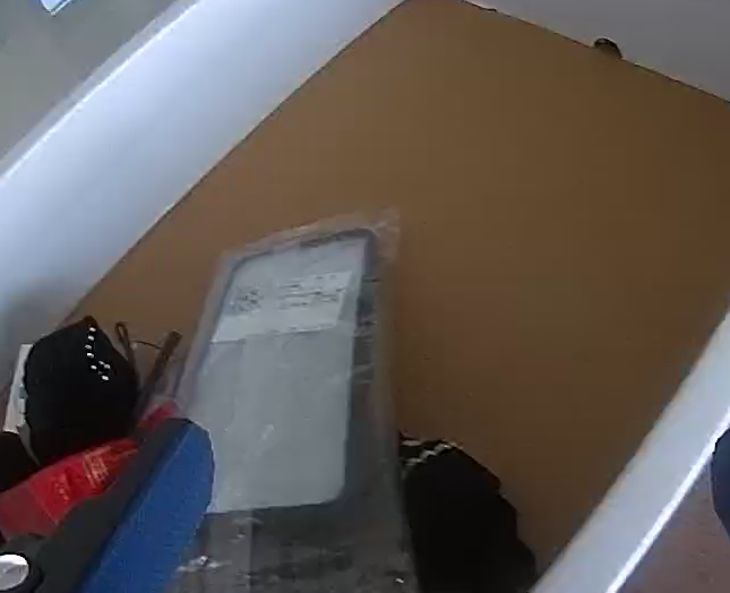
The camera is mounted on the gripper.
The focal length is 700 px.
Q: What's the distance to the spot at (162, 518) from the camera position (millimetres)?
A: 97 mm
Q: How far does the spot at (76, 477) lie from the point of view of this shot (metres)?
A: 0.253 m
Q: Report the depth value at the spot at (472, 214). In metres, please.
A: 0.331 m
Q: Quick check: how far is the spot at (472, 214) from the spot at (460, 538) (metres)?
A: 0.157 m
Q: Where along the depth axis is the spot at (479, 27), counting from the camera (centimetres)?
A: 39.8 cm
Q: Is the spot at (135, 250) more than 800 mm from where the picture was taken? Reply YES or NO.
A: NO
